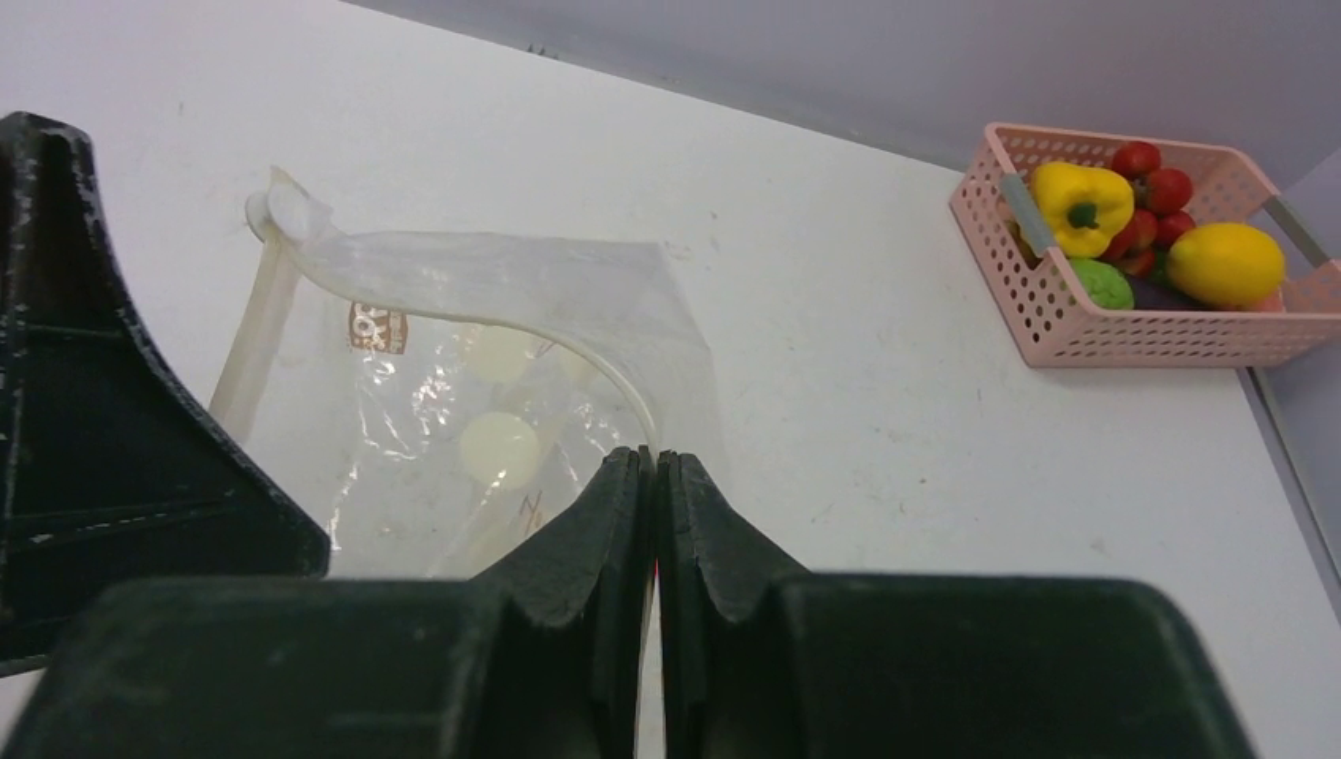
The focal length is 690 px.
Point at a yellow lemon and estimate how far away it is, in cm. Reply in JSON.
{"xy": [1226, 260], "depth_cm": 53.3}
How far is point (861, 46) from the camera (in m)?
0.646
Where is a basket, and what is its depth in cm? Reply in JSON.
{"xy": [1072, 332], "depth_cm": 50.9}
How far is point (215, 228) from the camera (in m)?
0.472
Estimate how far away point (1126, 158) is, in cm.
59.0
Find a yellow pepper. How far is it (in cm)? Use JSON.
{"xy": [1082, 196], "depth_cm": 51.4}
